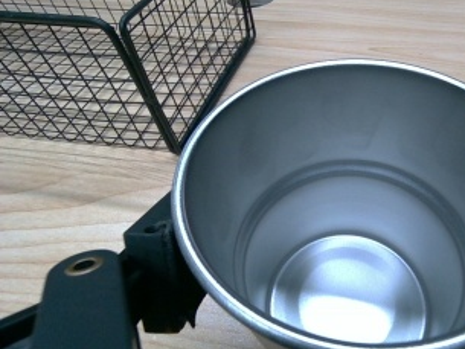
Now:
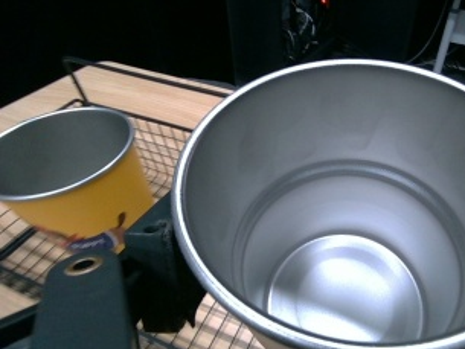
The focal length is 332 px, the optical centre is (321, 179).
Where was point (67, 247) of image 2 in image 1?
out of view
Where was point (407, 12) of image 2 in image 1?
out of view
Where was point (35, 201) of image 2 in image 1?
out of view
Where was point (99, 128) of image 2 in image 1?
out of view
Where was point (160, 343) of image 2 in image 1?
out of view
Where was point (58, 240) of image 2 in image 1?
out of view
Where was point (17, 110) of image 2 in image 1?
out of view
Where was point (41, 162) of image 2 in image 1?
out of view
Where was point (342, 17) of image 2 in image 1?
out of view
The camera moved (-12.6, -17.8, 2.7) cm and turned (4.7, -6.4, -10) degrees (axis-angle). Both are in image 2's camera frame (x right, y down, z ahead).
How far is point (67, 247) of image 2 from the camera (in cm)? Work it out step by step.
Same point in image 1: out of view, so can't triangulate
Depth ≈ 21.1 cm
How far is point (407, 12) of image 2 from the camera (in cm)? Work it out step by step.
Same point in image 1: out of view, so can't triangulate
Depth ≈ 136.5 cm
